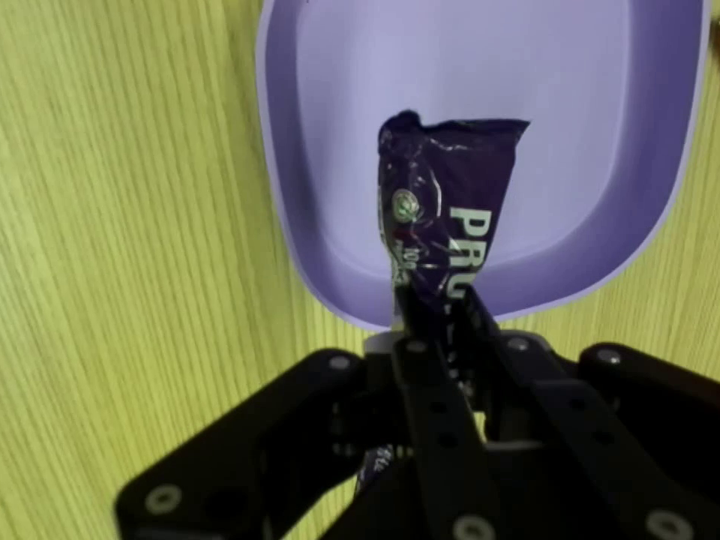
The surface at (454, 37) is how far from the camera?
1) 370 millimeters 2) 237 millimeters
2
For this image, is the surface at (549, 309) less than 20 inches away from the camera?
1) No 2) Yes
2
